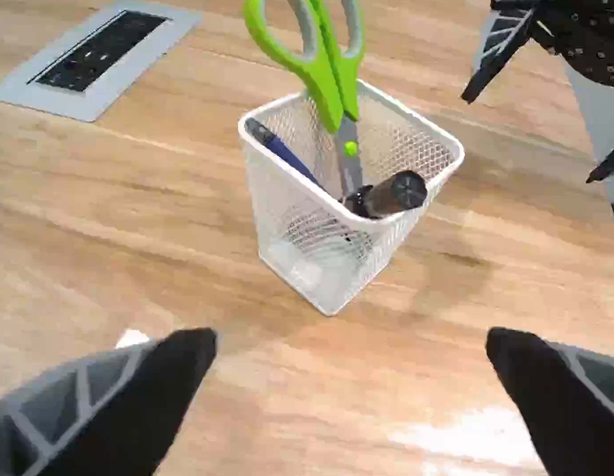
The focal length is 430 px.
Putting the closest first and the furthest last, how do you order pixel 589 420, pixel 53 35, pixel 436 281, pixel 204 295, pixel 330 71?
pixel 589 420 → pixel 330 71 → pixel 204 295 → pixel 436 281 → pixel 53 35

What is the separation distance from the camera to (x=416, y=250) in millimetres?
325

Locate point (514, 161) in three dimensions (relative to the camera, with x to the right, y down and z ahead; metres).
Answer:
(0.215, -0.079, 0.423)

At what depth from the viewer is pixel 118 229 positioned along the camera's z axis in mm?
302

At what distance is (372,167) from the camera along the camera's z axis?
28.2 cm

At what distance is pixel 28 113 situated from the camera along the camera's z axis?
1.199 ft

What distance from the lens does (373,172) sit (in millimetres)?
284

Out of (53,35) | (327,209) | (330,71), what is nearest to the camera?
(327,209)

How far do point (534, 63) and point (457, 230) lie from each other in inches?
16.96

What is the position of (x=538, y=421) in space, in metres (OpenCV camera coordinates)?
(0.049, 0.040, 0.086)

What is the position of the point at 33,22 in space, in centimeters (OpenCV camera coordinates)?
(-32.2, -24.6, 46.9)

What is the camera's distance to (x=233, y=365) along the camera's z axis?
252 mm

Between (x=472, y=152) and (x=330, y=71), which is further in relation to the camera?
(x=472, y=152)

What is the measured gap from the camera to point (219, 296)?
0.914 feet

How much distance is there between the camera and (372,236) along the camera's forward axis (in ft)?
0.641

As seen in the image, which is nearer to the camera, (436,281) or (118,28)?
(436,281)

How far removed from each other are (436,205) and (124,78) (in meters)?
0.322

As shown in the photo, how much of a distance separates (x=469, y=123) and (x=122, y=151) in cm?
35.0

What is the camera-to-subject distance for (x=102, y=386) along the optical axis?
0.267 feet

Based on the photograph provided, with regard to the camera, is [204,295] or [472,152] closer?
[204,295]

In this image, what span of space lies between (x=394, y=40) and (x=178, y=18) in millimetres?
283

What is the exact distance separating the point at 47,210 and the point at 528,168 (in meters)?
0.432
